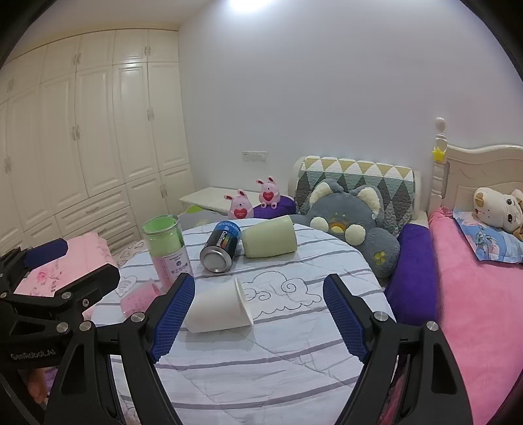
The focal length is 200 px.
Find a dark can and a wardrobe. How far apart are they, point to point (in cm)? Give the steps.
Dark can: at (216, 256), depth: about 36.2 cm
Wardrobe: at (93, 145), depth: about 121.1 cm
Gap in the image plane: about 154.6 cm
Depth gap = 121.1 - 36.2 = 84.9 cm
Distance = sqrt(gap in the image plane^2 + depth gap^2) = sqrt(154.6^2 + 84.9^2) = 176.4 cm
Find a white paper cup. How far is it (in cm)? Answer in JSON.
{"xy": [220, 307], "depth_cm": 23.3}
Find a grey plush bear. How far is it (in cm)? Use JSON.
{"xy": [351, 216], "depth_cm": 82.5}
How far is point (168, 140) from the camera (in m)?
1.801
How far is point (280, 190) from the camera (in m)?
1.488
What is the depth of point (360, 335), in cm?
6.6
